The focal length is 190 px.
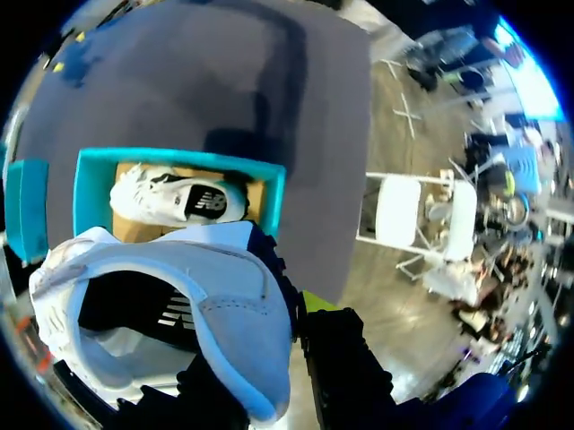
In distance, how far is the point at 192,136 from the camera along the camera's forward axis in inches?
13.11

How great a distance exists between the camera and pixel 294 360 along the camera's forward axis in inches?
56.37

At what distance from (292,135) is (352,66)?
30.8 centimetres

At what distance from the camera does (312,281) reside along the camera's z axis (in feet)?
1.448

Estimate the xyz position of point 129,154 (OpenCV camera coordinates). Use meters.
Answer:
(-0.233, -0.097, 0.199)

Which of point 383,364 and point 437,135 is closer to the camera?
point 437,135

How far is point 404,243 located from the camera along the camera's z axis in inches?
37.48

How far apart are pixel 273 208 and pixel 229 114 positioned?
0.247m

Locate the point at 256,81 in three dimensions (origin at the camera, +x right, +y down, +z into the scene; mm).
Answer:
(-66, -311, 342)

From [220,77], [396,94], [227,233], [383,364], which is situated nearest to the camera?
[227,233]

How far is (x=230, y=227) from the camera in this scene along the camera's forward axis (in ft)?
0.399

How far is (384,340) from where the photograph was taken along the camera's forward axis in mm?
1685

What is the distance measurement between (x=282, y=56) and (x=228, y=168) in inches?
13.26

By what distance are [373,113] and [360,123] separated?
3.852 ft

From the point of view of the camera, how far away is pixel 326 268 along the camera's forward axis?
17.49 inches

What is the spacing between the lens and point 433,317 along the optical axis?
195.1cm

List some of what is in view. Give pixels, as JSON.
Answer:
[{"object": "pale grey shoe", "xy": [180, 313]}]

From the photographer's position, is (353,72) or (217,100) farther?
(353,72)
